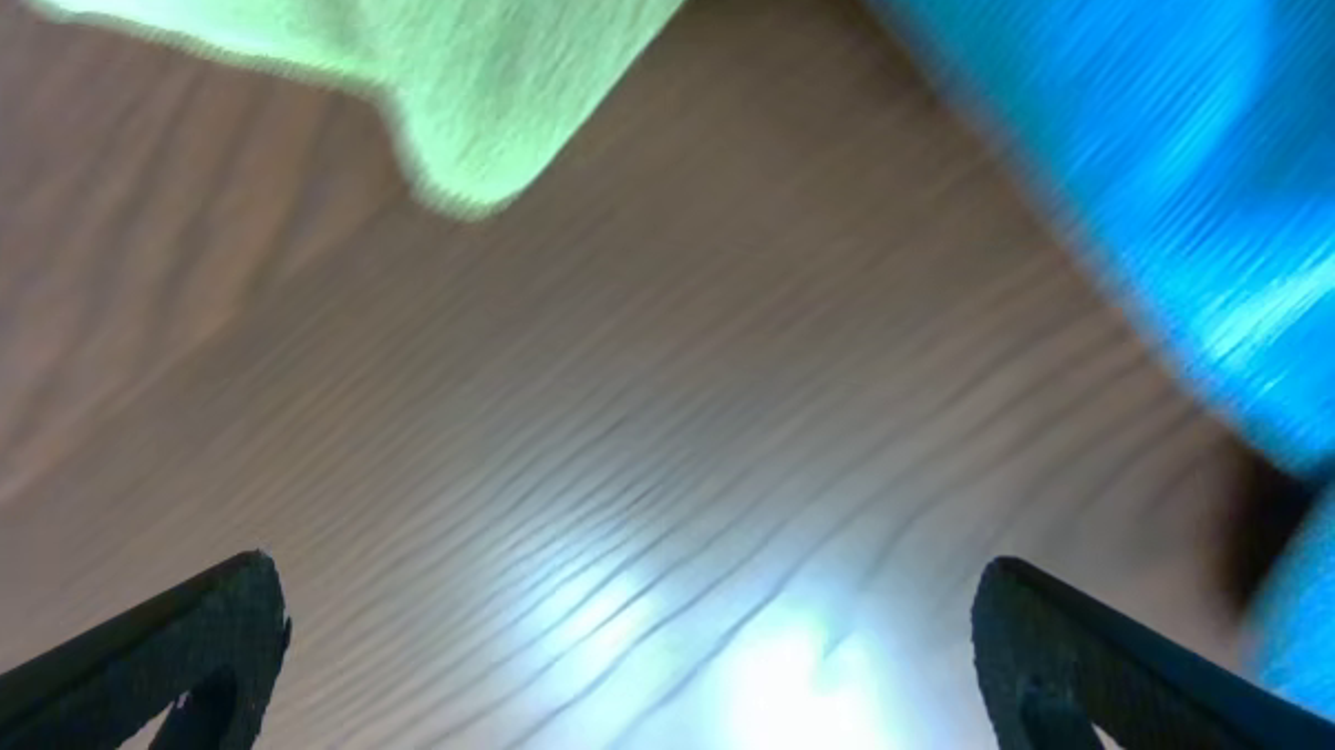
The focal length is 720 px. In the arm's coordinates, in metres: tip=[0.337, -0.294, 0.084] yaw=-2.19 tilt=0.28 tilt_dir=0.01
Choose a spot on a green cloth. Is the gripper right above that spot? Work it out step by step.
Green cloth: at (485, 40)
Where the gripper would land: (682, 411)
Error right in the image ≈ -0.043 m
Error up in the image ≈ 0.088 m
Image right, in the arm's axes = (cos(yaw), sin(yaw)) = (cos(-2.19), sin(-2.19)) = (-0.580, -0.814)
Image up, in the arm's axes = (-sin(yaw), cos(yaw)) = (0.814, -0.580)
Move = error right × image right + error up × image up = -0.043 × (-0.580, -0.814) + 0.088 × (0.814, -0.580) = (0.097, -0.016) m
New position = tip + move = (0.337, -0.294) + (0.097, -0.016) = (0.434, -0.310) m
Length of the move = √(0.097² + (-0.016)²) = 0.098 m
Lined up (within 0.02 m)? 0.098 ≥ 0.02, so no
